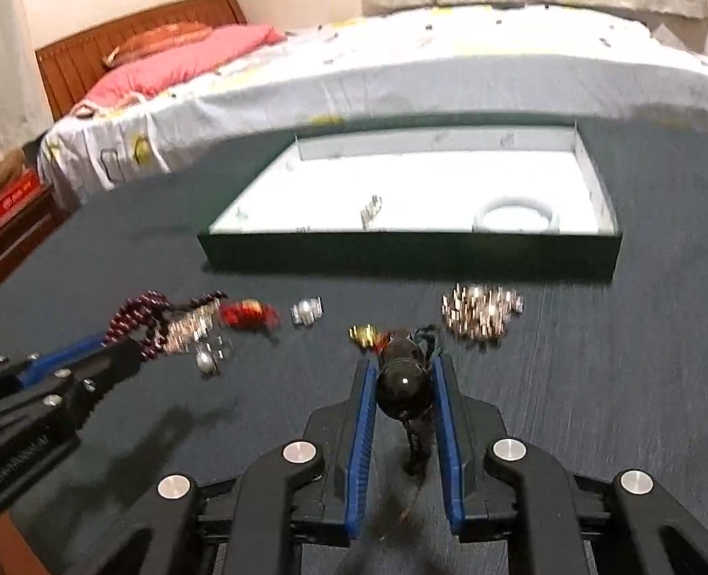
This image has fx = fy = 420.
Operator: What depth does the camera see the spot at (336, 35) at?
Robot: approximately 1.29 m
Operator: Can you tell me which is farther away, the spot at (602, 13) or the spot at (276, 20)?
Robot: the spot at (276, 20)
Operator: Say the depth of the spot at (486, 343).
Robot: approximately 0.23 m
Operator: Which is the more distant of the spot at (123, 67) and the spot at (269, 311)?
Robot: the spot at (123, 67)
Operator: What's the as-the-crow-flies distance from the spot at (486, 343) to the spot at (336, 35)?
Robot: approximately 1.42 m
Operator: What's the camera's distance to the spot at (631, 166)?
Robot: approximately 0.35 m
